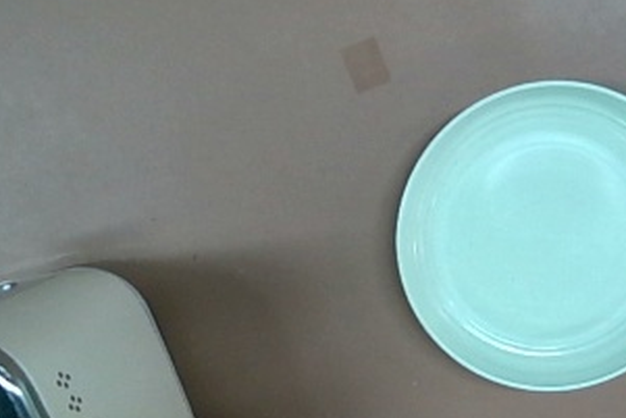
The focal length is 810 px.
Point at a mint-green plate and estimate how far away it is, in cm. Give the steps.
Location: (556, 215)
Endpoints: (554, 82), (554, 389)
Size in the image = 389 - 82 = 307 px
Physical size: about 19.9 cm
Distance = focal length * physical size / size in the image = 810 * 19.9 / 307 = 52.5 cm
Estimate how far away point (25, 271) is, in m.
0.537
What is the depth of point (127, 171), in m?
0.525
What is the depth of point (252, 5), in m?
0.505
